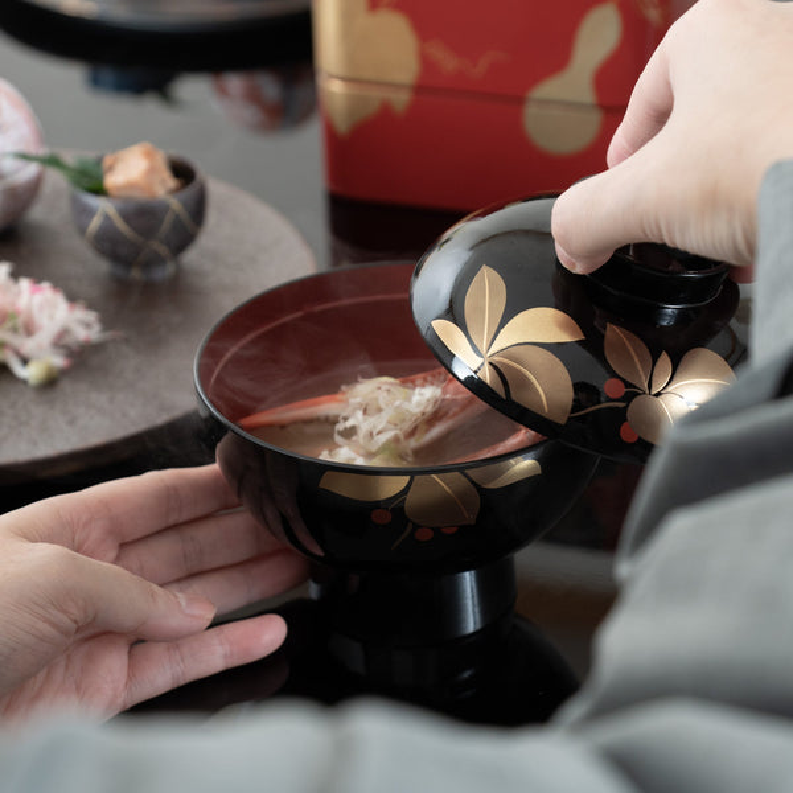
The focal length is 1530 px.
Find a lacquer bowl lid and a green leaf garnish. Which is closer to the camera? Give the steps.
Lacquer bowl lid: pixel (578, 329), depth ≈ 45.4 cm
Green leaf garnish: pixel (72, 171), depth ≈ 69.1 cm
Comparison: 45.4 < 69.1
Answer: lacquer bowl lid
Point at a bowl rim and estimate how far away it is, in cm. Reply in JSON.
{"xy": [333, 463], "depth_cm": 45.1}
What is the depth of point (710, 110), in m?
0.40
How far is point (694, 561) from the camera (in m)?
0.31
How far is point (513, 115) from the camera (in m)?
0.72
